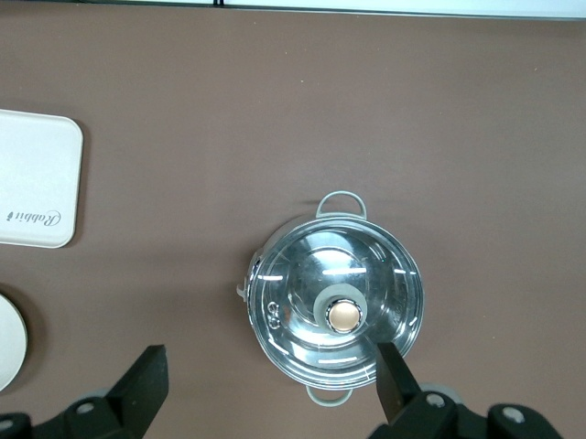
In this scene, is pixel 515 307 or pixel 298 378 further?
pixel 515 307

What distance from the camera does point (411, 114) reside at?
24.20 inches

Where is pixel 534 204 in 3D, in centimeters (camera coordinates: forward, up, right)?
(62.7, 3.0, 42.7)

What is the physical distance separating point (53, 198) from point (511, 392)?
0.871 m

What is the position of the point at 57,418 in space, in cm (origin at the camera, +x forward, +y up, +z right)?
(10.1, -5.7, -6.8)

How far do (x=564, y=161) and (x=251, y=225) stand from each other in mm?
568

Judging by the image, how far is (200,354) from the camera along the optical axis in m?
0.610

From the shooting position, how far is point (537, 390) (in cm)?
63.7

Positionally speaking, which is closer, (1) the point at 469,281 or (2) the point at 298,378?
(2) the point at 298,378

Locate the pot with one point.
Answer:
[336, 310]

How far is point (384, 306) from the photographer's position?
1.857 feet

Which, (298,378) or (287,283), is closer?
(298,378)

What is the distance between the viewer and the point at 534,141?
624mm

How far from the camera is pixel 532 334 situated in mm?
634

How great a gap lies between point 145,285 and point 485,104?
2.203 feet

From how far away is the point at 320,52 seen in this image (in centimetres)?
60.6

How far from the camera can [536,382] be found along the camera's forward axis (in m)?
0.636

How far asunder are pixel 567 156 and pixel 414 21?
36.4 centimetres
